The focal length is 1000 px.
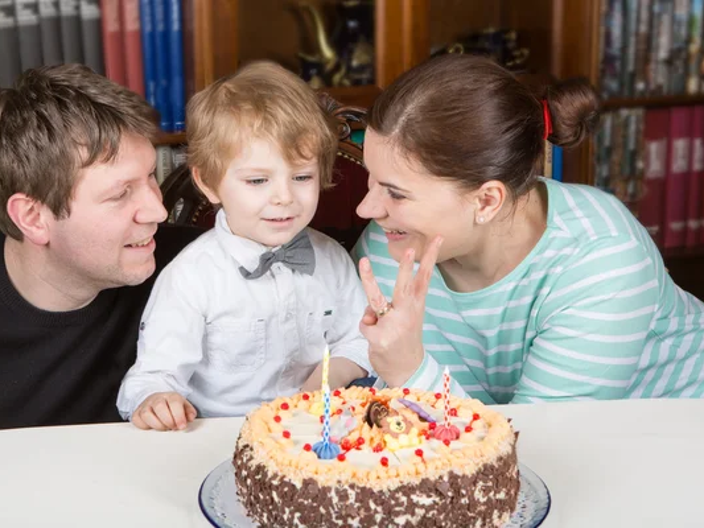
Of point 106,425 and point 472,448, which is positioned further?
point 106,425

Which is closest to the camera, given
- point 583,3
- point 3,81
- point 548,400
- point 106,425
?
point 106,425

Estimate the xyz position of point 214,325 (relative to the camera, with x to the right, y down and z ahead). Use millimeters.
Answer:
(-239, 107, 1741)

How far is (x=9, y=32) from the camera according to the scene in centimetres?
236

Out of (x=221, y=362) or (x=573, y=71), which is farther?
(x=573, y=71)

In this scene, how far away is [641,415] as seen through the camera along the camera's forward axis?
1409mm

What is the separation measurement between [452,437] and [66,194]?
866 millimetres

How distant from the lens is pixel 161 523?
1.11 metres

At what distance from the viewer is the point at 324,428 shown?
110 cm

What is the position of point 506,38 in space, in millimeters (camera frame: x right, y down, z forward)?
(455, -663, 2956)

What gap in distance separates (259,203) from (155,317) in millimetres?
260

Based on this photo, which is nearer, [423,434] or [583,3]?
[423,434]

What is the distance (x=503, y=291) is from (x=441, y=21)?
128 centimetres

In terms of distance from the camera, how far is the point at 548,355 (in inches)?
65.1

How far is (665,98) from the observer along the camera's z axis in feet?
10.4

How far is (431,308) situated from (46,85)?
0.79 metres

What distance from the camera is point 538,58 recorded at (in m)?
2.97

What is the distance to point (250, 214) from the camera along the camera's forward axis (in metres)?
1.70

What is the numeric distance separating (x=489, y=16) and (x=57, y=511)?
2.18 meters

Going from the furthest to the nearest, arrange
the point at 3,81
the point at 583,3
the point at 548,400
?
the point at 583,3, the point at 3,81, the point at 548,400

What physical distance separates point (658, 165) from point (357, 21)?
3.79 ft

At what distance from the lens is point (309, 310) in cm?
183

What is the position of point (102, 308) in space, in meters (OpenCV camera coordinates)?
(-0.45, 0.08, 1.80)
